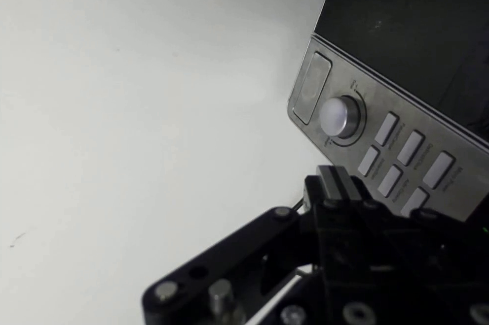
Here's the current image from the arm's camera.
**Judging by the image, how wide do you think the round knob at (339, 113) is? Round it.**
3 cm

